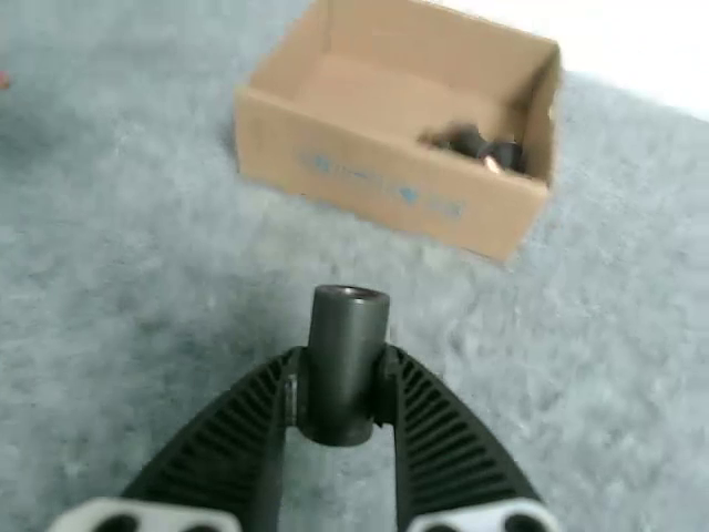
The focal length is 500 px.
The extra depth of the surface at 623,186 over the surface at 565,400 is 10 cm.
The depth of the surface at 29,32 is 32 cm.
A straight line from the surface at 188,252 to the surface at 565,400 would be 18 cm long.
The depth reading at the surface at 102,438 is 18 cm.
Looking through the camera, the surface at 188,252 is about 23 cm away.
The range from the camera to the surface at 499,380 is 22 cm.
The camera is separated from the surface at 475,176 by 22 cm.
